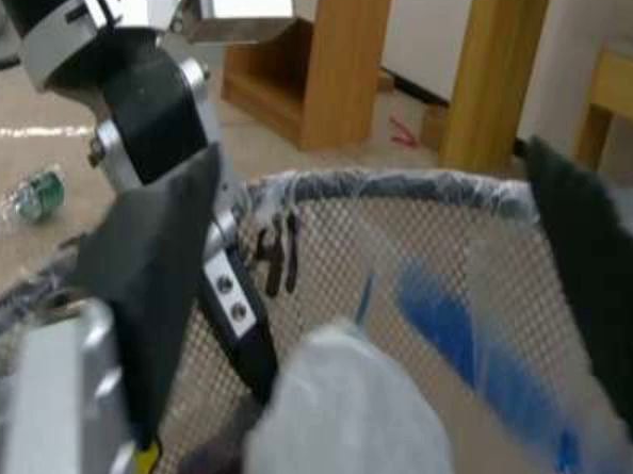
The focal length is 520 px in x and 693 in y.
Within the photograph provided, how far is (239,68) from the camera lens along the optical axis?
1.72m

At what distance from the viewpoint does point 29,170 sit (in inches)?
43.12

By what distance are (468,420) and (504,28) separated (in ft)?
5.09

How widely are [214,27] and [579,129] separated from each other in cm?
153.4

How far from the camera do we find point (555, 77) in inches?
71.71

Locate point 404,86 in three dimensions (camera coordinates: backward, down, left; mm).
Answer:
(-2401, -538, -418)

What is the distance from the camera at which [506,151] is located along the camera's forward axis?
182.8 centimetres

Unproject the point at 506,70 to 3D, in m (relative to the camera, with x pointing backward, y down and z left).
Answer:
(-1.662, -0.416, -0.633)

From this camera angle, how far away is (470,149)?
167.3 cm

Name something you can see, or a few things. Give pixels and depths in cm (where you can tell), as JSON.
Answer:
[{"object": "white tissue", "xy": [353, 438]}, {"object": "plastic bottle", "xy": [20, 202], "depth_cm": 95.5}]

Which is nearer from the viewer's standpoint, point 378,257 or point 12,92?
point 378,257

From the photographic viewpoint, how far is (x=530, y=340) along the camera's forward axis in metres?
0.21

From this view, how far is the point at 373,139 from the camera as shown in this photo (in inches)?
68.83

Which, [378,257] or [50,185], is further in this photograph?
[50,185]

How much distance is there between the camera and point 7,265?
0.85 metres

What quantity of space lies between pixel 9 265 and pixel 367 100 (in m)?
1.11

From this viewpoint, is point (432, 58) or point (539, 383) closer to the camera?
point (539, 383)

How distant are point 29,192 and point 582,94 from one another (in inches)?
66.66
